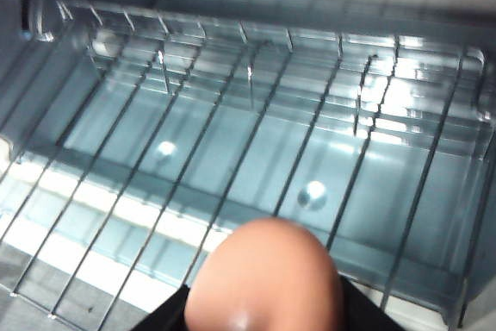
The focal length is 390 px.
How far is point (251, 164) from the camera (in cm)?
22.6
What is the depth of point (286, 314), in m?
0.088
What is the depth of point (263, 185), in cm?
21.8
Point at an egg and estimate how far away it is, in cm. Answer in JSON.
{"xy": [265, 302], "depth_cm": 8.9}
